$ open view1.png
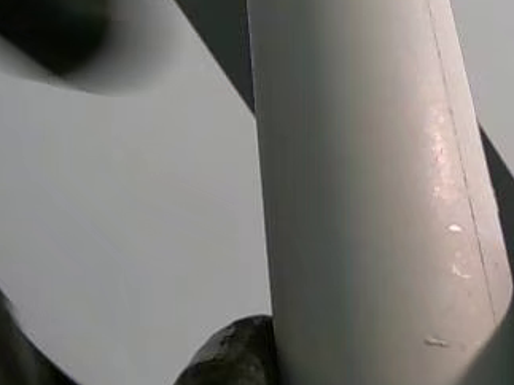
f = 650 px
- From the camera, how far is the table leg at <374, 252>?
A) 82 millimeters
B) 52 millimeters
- A
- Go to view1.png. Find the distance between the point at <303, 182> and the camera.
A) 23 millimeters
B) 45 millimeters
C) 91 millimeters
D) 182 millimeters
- C
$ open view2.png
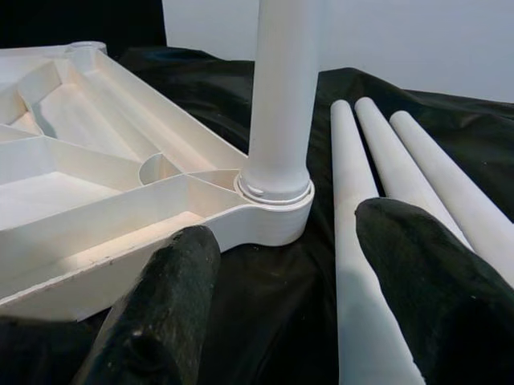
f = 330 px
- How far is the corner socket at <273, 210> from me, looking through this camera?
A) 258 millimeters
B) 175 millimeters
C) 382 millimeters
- B
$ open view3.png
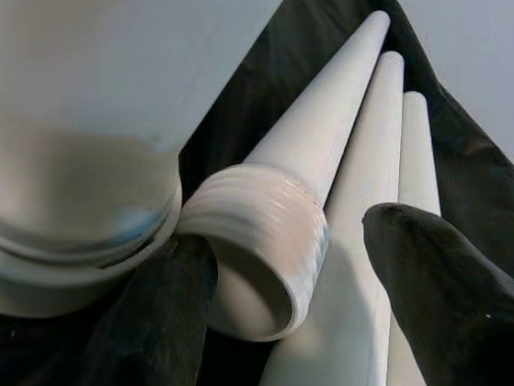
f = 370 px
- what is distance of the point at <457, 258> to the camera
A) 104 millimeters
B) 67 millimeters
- B
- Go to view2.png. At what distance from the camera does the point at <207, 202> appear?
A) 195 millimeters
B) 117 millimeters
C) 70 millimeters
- A
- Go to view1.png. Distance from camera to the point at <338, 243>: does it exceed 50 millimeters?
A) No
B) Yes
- B
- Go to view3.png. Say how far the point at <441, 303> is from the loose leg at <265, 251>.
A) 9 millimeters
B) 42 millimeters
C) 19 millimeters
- B
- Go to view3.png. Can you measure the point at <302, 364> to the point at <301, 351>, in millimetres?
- 3 millimeters
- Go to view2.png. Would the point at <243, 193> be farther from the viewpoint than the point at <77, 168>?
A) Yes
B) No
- B
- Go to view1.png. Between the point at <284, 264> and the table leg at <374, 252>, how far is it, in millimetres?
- 15 millimeters
